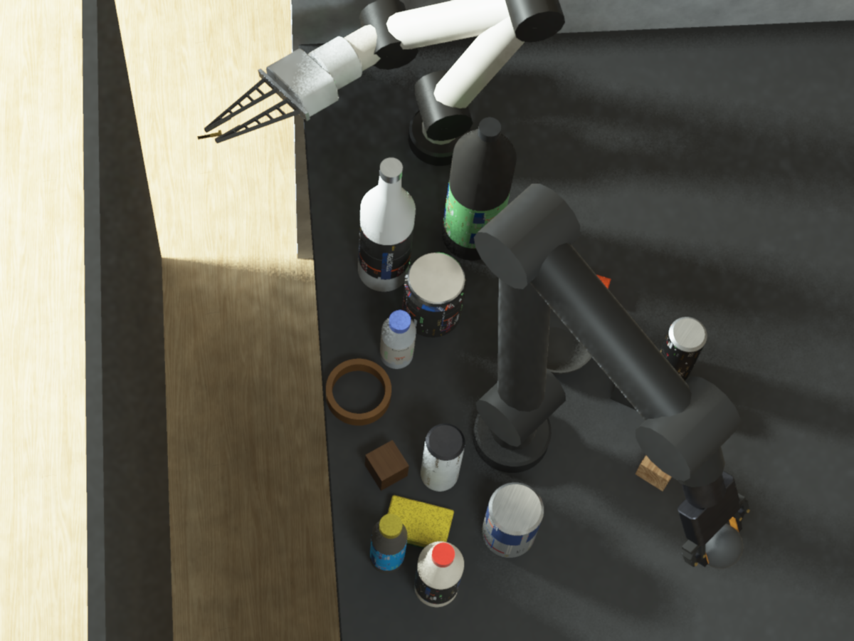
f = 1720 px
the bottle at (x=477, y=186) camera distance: 2.4 m
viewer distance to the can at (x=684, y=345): 2.4 m
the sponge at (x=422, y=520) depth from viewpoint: 2.4 m
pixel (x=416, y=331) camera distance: 2.5 m
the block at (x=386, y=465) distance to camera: 2.4 m
